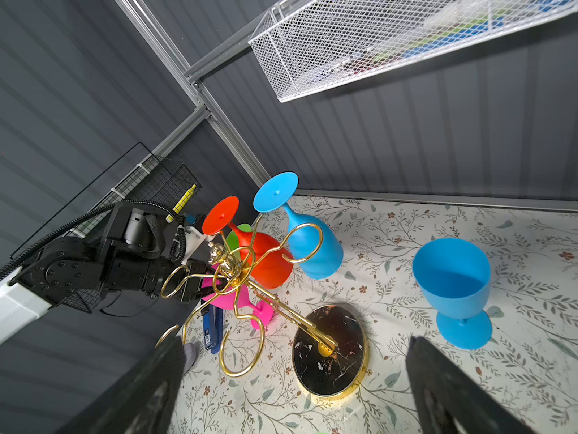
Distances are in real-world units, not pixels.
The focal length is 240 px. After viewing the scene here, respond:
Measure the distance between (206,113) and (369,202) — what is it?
0.584m

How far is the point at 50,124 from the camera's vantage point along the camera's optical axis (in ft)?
1.884

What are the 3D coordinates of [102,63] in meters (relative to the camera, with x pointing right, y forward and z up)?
(-0.476, 0.627, 0.370)

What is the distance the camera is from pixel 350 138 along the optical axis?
60.7cm

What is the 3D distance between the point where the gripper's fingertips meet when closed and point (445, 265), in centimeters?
34.0

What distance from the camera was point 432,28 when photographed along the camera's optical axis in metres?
0.283

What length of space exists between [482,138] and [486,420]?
0.517 meters

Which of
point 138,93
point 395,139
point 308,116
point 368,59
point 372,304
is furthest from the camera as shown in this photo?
point 138,93

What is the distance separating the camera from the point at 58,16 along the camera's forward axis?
0.564m

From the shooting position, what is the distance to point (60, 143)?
590mm

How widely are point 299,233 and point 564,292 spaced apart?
1.316 feet

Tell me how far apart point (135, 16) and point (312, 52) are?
0.592m

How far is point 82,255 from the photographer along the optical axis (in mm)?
343

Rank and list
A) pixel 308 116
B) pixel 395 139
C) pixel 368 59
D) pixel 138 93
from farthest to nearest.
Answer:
pixel 138 93
pixel 308 116
pixel 395 139
pixel 368 59

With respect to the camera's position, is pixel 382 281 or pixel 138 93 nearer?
pixel 382 281

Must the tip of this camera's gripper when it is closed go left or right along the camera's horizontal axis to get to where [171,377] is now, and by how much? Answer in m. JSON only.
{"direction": "left", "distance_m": 0.040}

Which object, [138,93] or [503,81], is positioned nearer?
[503,81]

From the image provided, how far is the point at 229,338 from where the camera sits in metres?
0.643

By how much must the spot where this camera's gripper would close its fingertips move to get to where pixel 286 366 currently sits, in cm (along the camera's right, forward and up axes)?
(-0.7, 41.9, -24.4)

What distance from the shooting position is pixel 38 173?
1.871 feet

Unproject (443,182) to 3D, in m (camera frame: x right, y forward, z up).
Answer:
(0.361, 0.554, 0.076)

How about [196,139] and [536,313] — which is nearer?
[536,313]

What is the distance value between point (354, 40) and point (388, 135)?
0.251 m

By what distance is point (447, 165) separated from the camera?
0.515 m

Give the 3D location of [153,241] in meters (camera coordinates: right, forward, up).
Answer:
(-0.214, 0.392, -0.036)

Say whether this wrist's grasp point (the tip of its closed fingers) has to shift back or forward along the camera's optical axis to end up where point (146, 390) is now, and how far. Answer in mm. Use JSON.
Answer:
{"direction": "back", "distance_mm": 26}

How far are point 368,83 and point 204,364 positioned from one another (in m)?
0.726
